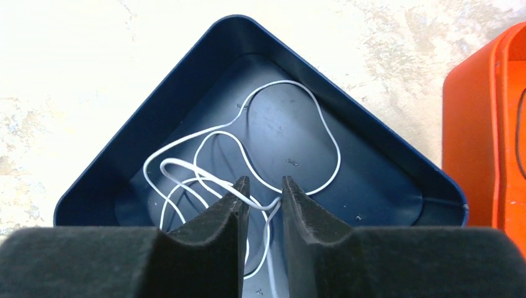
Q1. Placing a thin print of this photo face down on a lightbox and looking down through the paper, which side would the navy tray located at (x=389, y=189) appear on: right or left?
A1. left

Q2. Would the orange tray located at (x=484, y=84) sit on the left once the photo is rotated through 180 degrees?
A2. yes

